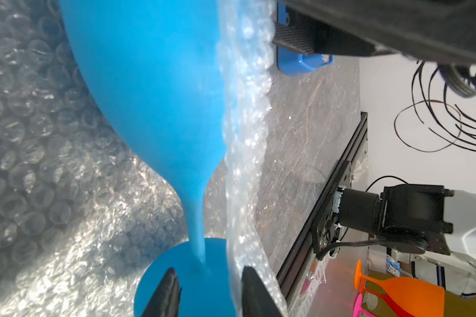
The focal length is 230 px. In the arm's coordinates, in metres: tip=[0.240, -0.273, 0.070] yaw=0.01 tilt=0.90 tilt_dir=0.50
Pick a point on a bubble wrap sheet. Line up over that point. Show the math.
Bubble wrap sheet: at (29, 220)
Spot straight below the gripper: (209, 272)
Error right in the image ~ -0.048 m
Error up in the image ~ 0.018 m
Image right, in the arm's axes = (cos(yaw), sin(yaw)) = (cos(0.01), sin(0.01)) = (1.000, 0.010)
Image up, in the arm's axes = (-sin(yaw), cos(yaw)) = (-0.010, 1.000)
Move = error right * image right + error up * image up = -0.048 * (1.000, 0.010) + 0.018 * (-0.010, 1.000) = (-0.048, 0.018) m
Goal = tip + move = (0.240, -0.273) + (-0.048, 0.018) = (0.192, -0.255) m
Distance to move = sqrt((-0.048)**2 + 0.018**2) = 0.051 m
Already lined up (within 0.02 m)? 0.051 >= 0.02, so no
